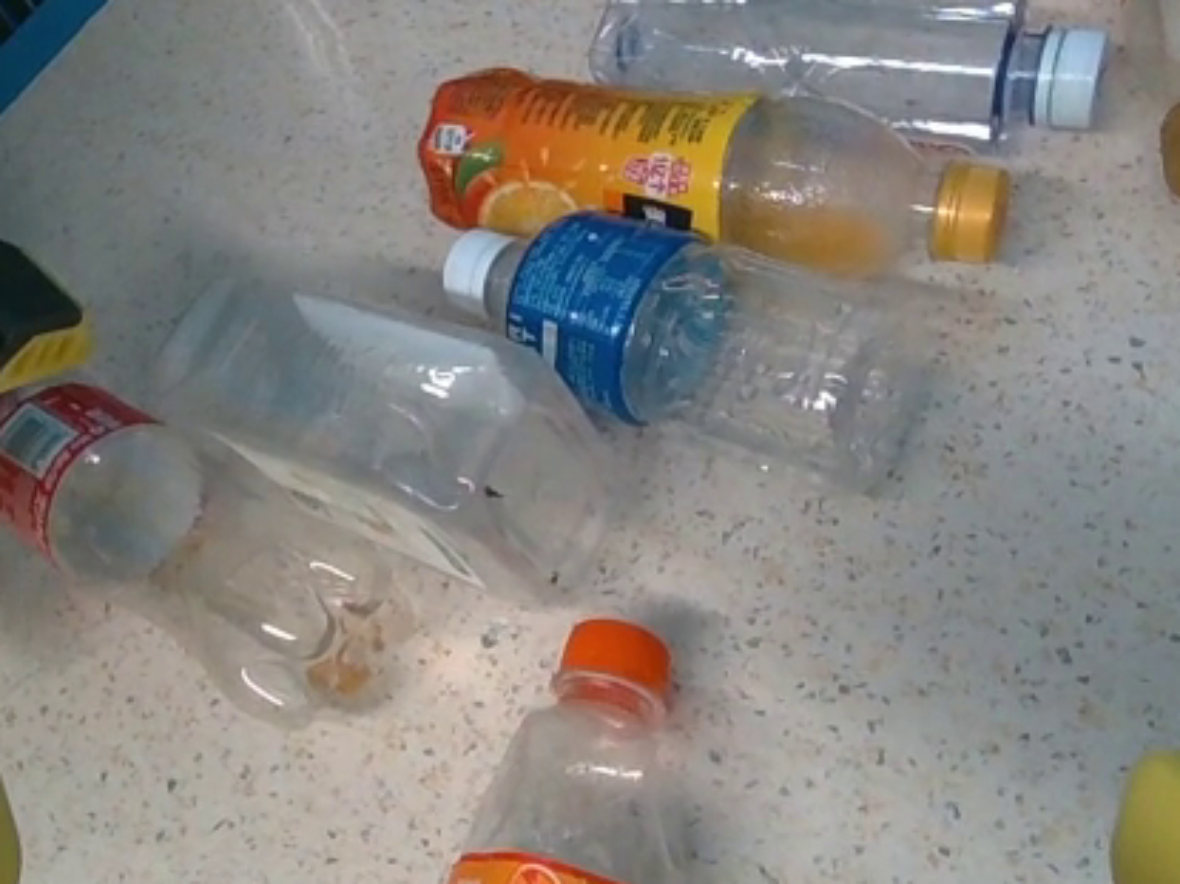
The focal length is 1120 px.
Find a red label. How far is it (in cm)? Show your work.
Pixel: (58, 427)
Endpoints: (0, 521), (104, 390)
Span in the image = √((104 − 0)² + (521 − 390)²) = 167 px
Actual span ≈ 5.7 cm
Distance = focal length × actual span ÷ span in the image = 1120 × 5.7 ÷ 167 = 38.2 cm
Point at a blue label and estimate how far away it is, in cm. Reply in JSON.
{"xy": [587, 271], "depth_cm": 34.2}
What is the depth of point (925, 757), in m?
0.29
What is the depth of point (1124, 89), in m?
0.40
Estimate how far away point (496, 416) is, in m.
0.29
